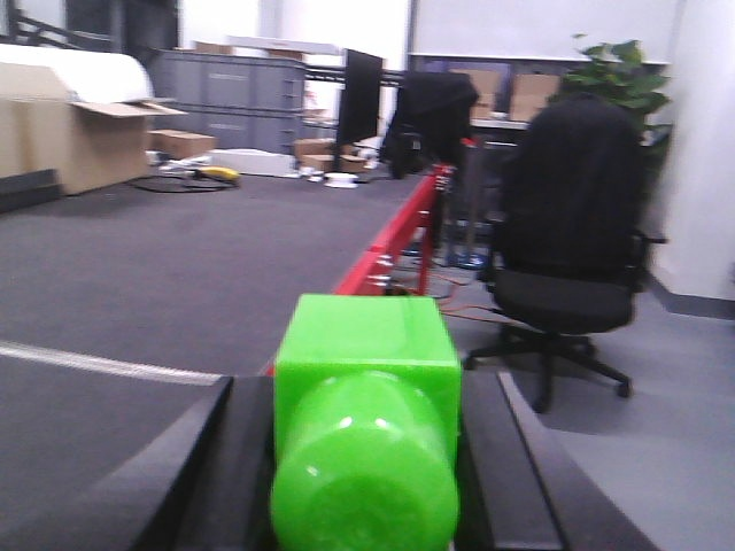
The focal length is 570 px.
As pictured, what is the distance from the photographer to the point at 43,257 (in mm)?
1151

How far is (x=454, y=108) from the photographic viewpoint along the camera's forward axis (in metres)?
2.857

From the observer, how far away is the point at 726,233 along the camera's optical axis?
3.072 meters

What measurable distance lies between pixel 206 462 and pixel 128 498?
1.7cm

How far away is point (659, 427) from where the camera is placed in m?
2.121

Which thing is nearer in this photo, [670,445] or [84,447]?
[84,447]

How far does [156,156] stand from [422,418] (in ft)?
7.782

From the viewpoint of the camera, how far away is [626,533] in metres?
0.074

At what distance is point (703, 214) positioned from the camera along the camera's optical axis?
3.091 meters

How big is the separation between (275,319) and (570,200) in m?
1.955

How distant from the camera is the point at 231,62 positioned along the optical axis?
2552mm

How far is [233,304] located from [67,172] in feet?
3.422

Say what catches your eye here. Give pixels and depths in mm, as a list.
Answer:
- cardboard box (69, 139): 1658 mm
- green block (369, 431): 81 mm
- conveyor (172, 264): 1128 mm

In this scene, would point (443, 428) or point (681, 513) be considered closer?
point (443, 428)

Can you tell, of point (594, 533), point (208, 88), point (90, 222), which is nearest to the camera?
point (594, 533)

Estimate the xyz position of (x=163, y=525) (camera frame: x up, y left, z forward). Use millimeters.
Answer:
(-36, 25, 74)

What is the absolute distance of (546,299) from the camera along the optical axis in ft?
7.140

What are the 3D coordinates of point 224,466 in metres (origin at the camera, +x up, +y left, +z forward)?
(-0.035, 0.021, 0.091)
